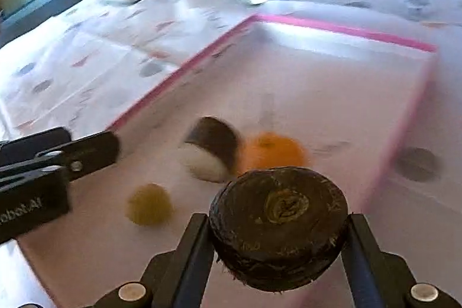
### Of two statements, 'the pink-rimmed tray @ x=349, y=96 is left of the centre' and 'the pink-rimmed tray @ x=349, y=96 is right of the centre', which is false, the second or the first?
the first

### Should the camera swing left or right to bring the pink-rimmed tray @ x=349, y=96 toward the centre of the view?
right

